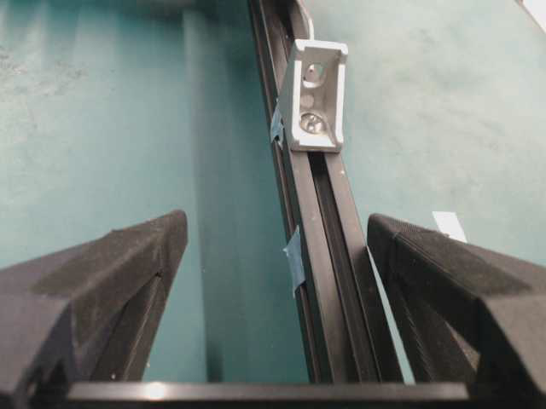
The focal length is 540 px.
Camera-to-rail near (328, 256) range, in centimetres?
16.1
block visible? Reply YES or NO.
YES
